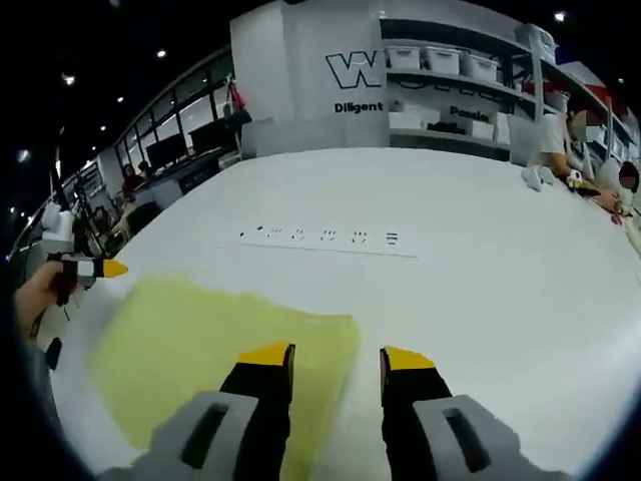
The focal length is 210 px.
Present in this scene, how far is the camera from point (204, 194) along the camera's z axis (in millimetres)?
559

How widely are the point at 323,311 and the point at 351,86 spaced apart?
8.095 feet

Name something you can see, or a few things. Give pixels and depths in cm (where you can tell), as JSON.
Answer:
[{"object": "seated person", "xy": [575, 150]}, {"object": "table", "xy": [471, 270], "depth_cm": 20.2}]

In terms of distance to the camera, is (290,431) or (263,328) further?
(263,328)

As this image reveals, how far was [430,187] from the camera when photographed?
384 millimetres

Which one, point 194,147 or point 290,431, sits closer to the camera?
point 290,431

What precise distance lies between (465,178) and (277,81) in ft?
7.406

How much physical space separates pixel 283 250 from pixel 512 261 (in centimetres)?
30.5

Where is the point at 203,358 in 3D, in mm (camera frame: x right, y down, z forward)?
(-118, 98, 150)

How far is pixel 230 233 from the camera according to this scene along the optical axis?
33.1 cm

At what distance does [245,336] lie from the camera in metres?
0.171

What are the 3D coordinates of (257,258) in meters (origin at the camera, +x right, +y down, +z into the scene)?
(-0.098, 0.009, 0.268)

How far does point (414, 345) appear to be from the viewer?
0.495ft

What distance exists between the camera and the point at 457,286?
0.189m

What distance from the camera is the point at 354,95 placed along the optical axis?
6.099 feet

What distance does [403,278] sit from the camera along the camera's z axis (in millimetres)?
211

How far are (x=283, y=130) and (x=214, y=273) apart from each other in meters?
0.841
